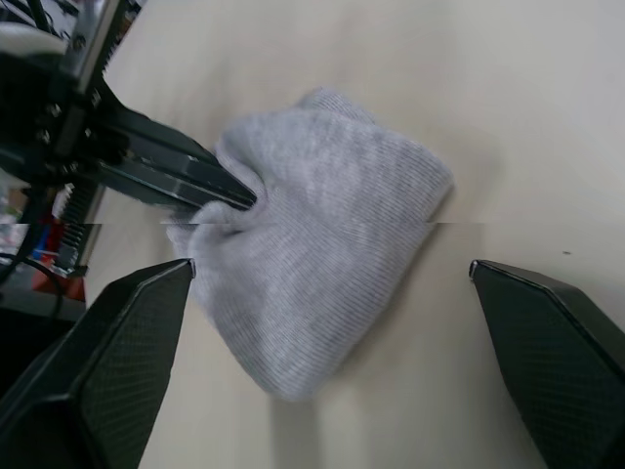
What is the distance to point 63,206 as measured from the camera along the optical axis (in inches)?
6.17

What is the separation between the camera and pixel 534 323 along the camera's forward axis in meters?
0.07

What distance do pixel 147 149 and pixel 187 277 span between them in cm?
7.5

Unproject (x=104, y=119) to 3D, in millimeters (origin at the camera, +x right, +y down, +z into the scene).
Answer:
(-78, -44, 145)

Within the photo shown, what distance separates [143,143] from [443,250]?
118mm

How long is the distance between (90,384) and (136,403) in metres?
0.02

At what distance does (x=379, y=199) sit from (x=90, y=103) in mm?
114

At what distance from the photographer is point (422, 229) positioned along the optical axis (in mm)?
102

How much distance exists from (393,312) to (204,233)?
71 millimetres

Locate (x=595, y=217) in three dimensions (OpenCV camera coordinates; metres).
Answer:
(0.065, -0.004, 0.086)

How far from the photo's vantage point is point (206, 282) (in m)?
0.13

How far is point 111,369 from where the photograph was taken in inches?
2.37

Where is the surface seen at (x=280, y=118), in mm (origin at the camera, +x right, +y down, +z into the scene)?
(-10, -37, 124)

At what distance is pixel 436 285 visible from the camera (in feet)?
0.34

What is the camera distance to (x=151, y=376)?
76mm

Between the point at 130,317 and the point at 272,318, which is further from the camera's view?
the point at 272,318

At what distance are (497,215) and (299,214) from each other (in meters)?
0.06

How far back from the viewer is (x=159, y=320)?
8.0 centimetres

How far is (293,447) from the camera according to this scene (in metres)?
0.12
